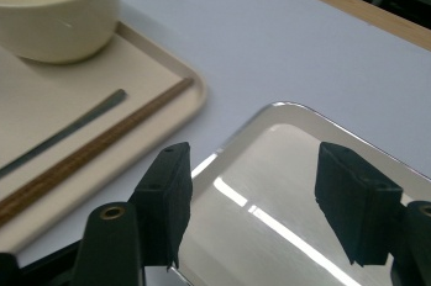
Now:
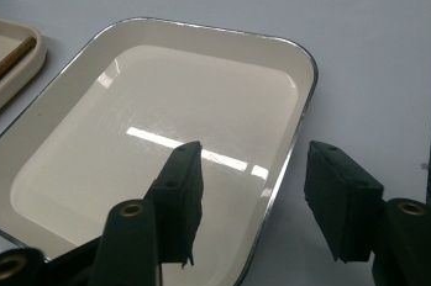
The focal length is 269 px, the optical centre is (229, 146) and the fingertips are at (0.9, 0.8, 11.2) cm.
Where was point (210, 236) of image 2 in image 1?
out of view
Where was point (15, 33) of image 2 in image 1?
[175, 68]
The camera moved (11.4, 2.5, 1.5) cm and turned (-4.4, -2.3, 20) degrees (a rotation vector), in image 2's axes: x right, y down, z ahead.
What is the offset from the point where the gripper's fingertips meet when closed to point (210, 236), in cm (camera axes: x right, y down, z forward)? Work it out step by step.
In image 1: out of view, so can't triangulate
Depth by eye ≈ 12.4 cm
Right of the camera = (x - centre x) * depth / focal length = (210 - 229) * 12.4 / 269 = -0.9 cm
Down from the camera = (y - centre y) * depth / focal length = (236 - 146) * 12.4 / 269 = 4.1 cm
From the fingertips = (right, down, depth) - fingertips = (-0.9, 4.1, 12.4) - (0.9, 0.8, 11.2) = (-1.8, 3.3, 1.2) cm
Between the fingers? no
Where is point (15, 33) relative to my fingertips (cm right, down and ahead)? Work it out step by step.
In image 1: (175, 68)
Lens distortion: small
Without the rotation = (175, 68) rotated by (4.4, 2.3, -20) degrees = (158, 68)
Shift in x = 158 - 15 = 143 px
Pixels from centre = 158 - 229 = -71 px
Depth = (focal length * move right - pixels from centre * move ahead) / shift = (269 * 11.4 - (-71) * 1.5) / 143 = (3066.6 - (-106.5)) / 143 = 3173.1 / 143 = 22.2 cm
Right of the camera ≈ -17.9 cm
Down from the camera ≈ -9.4 cm
From the fingertips = (right, down, depth) - fingertips = (-17.9, -9.4, 22.2) - (0.9, 0.8, 11.2) = (-18.8, -10.2, 11.0) cm
Between the fingers? no
